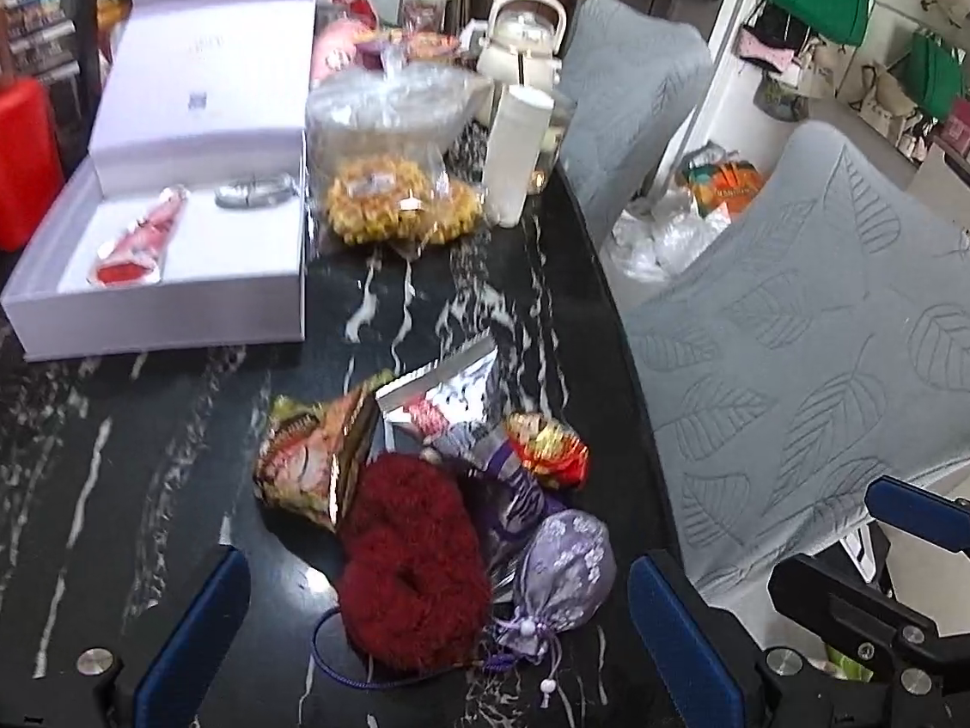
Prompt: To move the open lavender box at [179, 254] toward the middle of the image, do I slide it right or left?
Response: right

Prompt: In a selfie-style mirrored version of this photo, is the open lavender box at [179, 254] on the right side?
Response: yes

